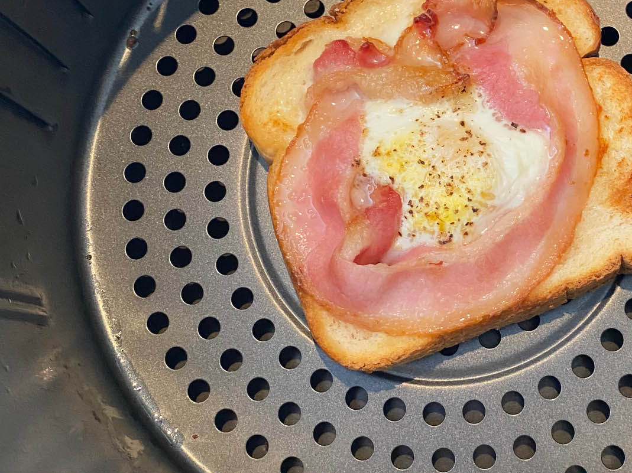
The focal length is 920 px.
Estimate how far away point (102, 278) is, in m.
0.246
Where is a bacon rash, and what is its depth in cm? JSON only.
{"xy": [370, 219], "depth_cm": 23.0}
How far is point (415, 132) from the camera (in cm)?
23.6
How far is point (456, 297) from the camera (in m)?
0.229
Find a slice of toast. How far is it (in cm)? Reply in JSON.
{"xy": [620, 191], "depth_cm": 23.8}
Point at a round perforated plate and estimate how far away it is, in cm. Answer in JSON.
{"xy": [512, 383], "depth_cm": 23.5}
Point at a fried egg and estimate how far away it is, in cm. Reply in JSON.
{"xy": [451, 165], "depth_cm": 23.3}
